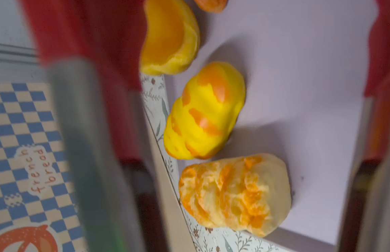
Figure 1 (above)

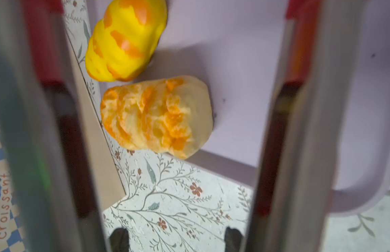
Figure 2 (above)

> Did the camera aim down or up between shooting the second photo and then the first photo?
up
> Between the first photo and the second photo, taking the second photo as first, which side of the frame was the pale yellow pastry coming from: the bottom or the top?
the top
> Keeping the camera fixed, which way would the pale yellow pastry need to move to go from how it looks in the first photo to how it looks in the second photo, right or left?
left
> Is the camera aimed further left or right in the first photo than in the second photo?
left
